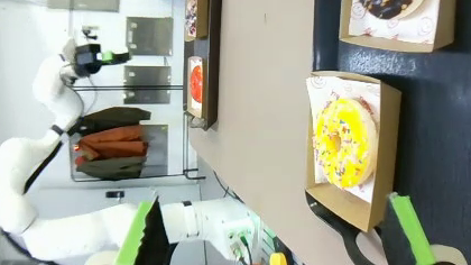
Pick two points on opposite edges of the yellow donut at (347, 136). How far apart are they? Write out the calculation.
Actual size ≈ 9.1 cm
Edges: (344, 99), (344, 188)
Size in pixels = 188 - 99 = 89 px
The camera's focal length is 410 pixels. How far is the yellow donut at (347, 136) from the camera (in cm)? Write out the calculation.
Distance from the camera = focal length · actual size / size in pixels = 410 · 9.1 / 89 = 41.9 cm
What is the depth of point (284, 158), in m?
0.62
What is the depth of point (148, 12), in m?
4.34
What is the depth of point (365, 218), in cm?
38.0
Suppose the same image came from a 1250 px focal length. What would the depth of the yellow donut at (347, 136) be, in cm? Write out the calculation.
Distance from the camera = focal length · actual size / size in pixels = 1250 · 9.1 / 89 = 127.8 cm
